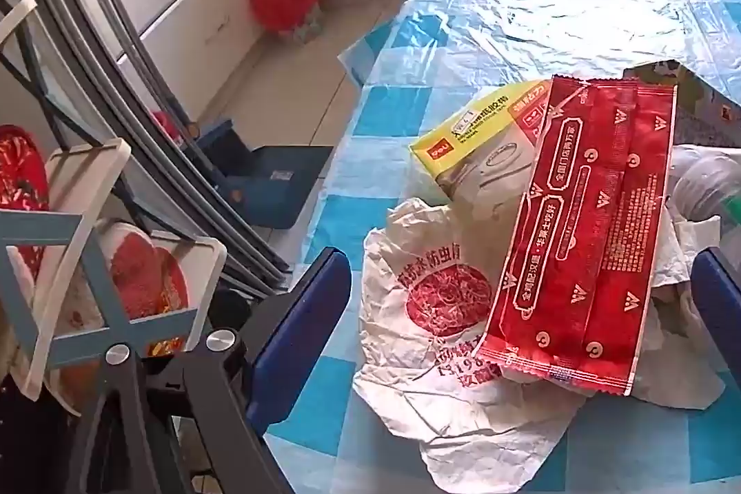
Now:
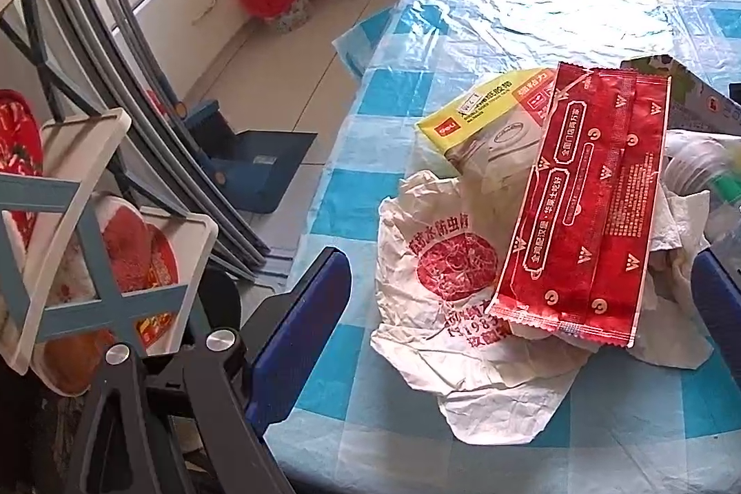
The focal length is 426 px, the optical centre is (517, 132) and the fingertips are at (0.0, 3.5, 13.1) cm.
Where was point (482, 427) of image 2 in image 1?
[466, 475]
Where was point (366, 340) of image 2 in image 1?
[353, 378]
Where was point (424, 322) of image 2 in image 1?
[412, 361]
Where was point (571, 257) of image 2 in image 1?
[564, 295]
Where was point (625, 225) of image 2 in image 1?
[624, 259]
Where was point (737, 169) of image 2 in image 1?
out of view
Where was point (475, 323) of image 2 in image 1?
[467, 360]
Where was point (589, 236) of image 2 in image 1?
[584, 272]
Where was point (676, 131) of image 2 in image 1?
[684, 146]
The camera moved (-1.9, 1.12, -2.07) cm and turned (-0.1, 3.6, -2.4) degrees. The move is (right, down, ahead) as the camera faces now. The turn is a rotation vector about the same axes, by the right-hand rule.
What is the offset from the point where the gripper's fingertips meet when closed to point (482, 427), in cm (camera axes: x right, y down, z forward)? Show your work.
In image 1: (466, 475)
Lens distortion: too large to triangulate
Depth ≈ 14.4 cm
Right of the camera ≈ -1.5 cm
Down from the camera ≈ 12.2 cm
From the fingertips = (right, down, depth) - fingertips = (-1.5, 12.2, 14.4) - (0.0, 3.5, 13.1) = (-1.5, 8.7, 1.3) cm
Between the fingers? no
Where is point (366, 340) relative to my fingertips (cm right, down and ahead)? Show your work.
In image 1: (353, 378)
Lens distortion: too large to triangulate
Depth ≈ 20.2 cm
Right of the camera ≈ -8.3 cm
Down from the camera ≈ 11.4 cm
From the fingertips = (right, down, depth) - fingertips = (-8.3, 11.4, 20.2) - (0.0, 3.5, 13.1) = (-8.3, 7.9, 7.1) cm
Between the fingers? no
